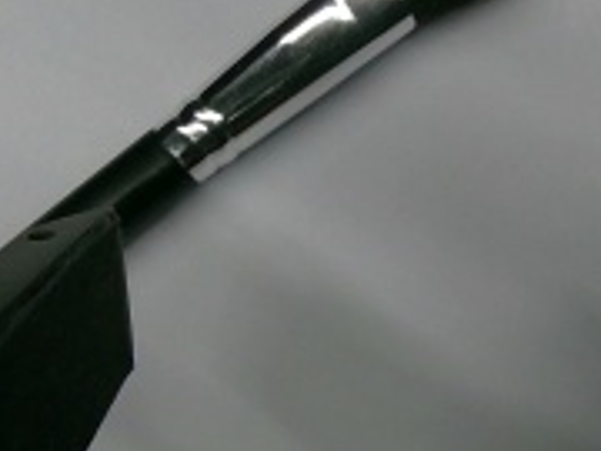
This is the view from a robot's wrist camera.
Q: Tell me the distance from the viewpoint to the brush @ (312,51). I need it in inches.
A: 4.7 inches
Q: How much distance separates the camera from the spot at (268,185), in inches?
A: 5.0 inches
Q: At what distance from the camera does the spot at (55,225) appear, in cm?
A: 9.1 centimetres
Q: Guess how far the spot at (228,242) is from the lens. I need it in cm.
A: 12.5 centimetres
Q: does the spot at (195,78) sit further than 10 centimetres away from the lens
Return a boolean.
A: true
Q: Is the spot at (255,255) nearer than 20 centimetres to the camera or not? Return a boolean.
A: true
